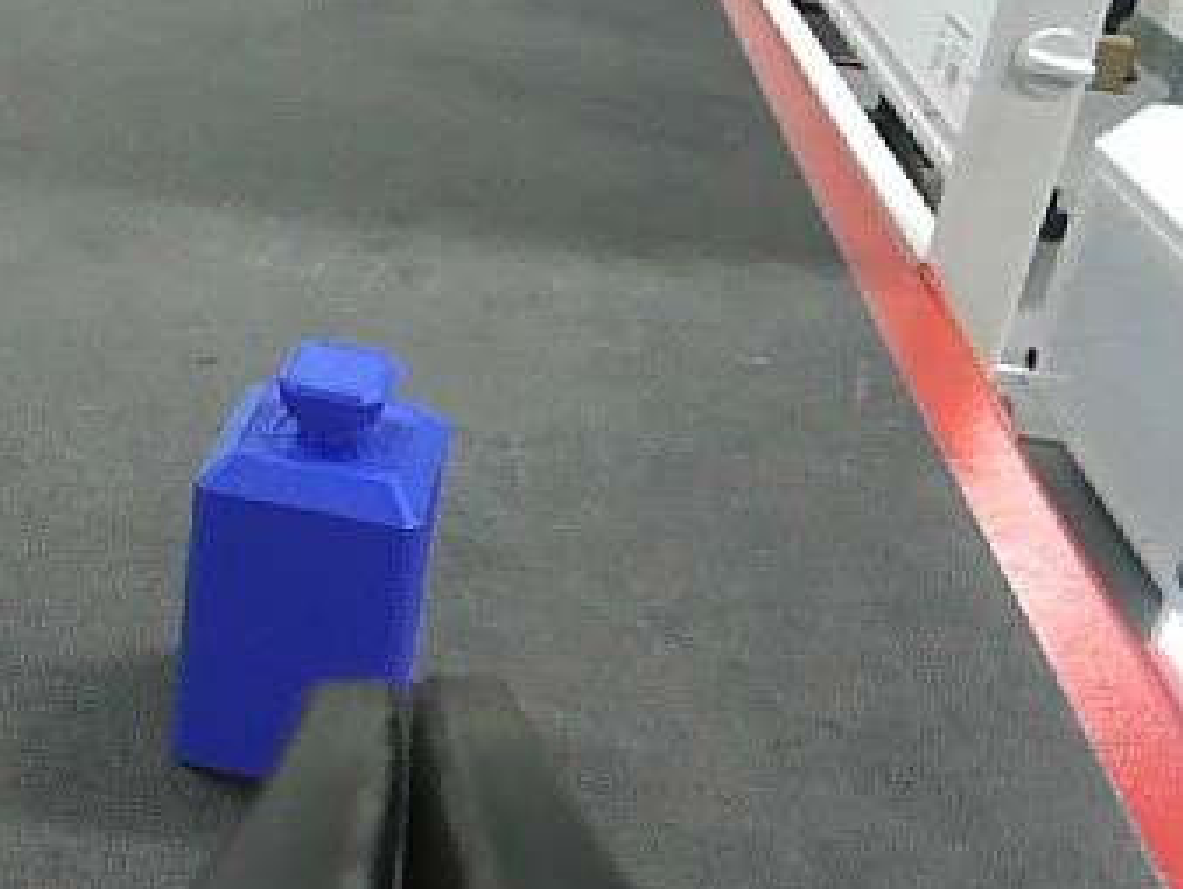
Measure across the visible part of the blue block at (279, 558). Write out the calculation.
True size ≈ 4.6 cm
Edges: (189, 545), (424, 579)
Apparent size = √((424 − 189)² + (579 − 545)²) = 237 px
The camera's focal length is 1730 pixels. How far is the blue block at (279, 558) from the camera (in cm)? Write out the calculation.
Distance = focal length × true size / apparent size = 1730 × 4.6 / 237 = 33.6 cm
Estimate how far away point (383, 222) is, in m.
0.651
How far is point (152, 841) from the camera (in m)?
0.340
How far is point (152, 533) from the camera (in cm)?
43.8
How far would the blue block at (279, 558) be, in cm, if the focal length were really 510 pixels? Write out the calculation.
Distance = focal length × true size / apparent size = 510 × 4.6 / 237 = 9.9 cm
